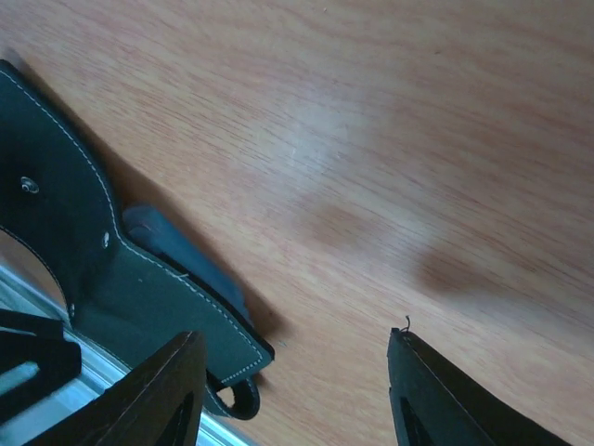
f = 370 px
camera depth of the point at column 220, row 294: 0.140 meters
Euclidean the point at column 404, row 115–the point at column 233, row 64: 0.049 meters
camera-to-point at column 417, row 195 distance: 0.095 meters
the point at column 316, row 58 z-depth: 0.090 meters
